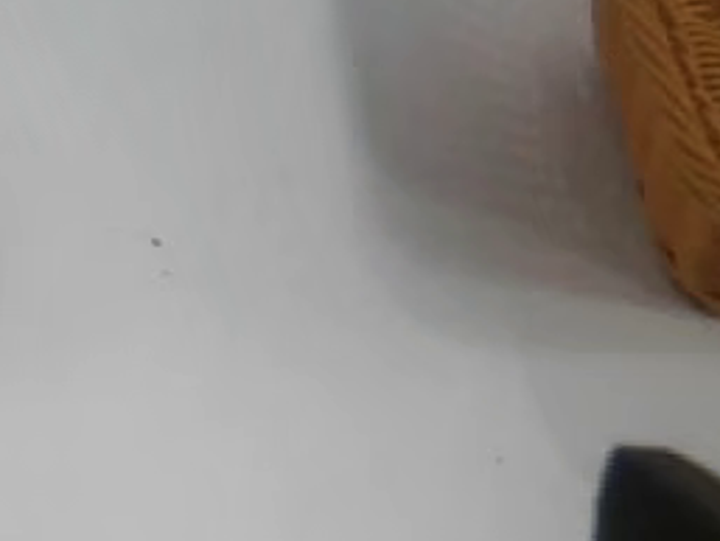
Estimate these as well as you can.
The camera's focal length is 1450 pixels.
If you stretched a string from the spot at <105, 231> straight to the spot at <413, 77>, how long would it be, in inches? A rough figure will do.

I'd say 5 in.

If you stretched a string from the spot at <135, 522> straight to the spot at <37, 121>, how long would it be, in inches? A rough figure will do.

I'd say 6 in.

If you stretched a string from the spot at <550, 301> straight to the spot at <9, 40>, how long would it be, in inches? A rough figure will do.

I'd say 8 in.

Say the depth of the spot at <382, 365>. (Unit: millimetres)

Somewhere near 445 mm.

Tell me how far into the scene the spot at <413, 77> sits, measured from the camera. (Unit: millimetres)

The depth is 525 mm.

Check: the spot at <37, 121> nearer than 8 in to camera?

No.

